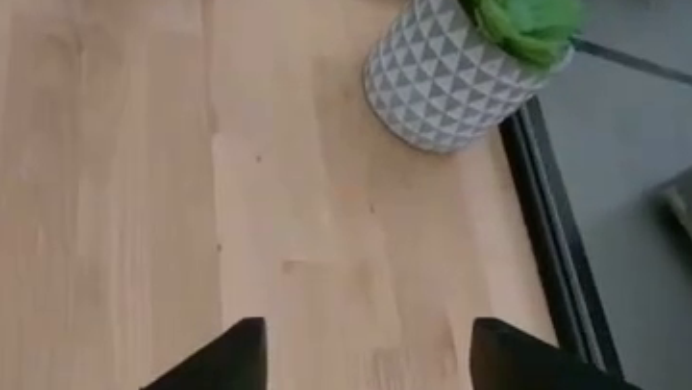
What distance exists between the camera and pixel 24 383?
1.055 feet

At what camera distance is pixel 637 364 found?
1.849m

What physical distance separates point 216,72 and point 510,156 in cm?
29.3

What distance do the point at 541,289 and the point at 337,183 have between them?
0.208 meters

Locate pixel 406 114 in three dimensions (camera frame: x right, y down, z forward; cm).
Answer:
(5.0, -6.7, 53.0)

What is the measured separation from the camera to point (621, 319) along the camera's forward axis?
6.263ft

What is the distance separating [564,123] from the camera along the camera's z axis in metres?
2.247

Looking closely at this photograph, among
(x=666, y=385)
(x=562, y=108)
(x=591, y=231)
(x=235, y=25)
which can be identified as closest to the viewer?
(x=235, y=25)

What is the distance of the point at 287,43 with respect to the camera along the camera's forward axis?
1.779 feet

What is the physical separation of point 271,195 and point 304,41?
0.165 meters

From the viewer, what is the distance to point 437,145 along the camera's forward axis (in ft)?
1.797

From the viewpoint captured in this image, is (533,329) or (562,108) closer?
(533,329)

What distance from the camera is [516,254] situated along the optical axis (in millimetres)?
558

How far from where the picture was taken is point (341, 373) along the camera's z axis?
41.9cm

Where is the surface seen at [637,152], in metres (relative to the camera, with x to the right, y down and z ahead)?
(1.080, -0.153, 2.390)

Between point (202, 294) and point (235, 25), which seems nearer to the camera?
point (202, 294)

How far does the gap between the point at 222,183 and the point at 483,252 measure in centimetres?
23.5

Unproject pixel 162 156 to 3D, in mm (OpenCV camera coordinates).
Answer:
(-129, -27, 430)

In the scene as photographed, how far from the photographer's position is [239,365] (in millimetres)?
81

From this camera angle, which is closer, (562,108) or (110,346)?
(110,346)

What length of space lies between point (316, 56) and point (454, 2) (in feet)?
0.448

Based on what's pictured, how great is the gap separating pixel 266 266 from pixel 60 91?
184 mm

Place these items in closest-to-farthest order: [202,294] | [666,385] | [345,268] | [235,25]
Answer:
[202,294] → [345,268] → [235,25] → [666,385]
